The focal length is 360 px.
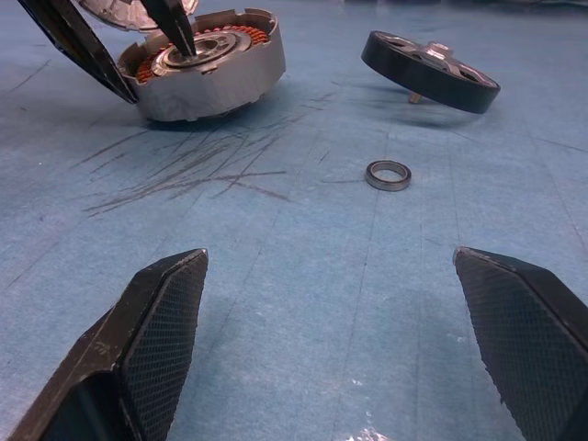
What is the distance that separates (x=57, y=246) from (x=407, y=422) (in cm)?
13.2

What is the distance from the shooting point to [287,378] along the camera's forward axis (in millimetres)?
99

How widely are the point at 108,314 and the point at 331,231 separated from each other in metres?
0.093

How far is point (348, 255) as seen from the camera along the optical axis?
0.440ft

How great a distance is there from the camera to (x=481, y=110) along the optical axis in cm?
21.1

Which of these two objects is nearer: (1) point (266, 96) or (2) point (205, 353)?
(2) point (205, 353)

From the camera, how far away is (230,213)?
0.151m

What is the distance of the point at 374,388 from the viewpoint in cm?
9.7

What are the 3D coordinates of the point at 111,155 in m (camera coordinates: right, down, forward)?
(-0.090, -0.033, 0.183)

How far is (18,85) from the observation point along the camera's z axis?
0.247 metres

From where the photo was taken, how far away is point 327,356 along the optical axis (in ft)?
0.342

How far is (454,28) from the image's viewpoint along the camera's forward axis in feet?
1.259

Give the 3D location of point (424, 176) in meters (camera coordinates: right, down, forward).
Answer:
(0.065, -0.021, 0.174)

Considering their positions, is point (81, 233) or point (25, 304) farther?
point (81, 233)

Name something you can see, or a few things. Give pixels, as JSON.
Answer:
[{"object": "lid", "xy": [129, 12]}]

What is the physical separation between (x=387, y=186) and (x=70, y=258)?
131 millimetres

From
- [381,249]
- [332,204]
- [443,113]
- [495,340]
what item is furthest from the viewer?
[443,113]

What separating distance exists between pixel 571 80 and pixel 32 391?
0.371 meters
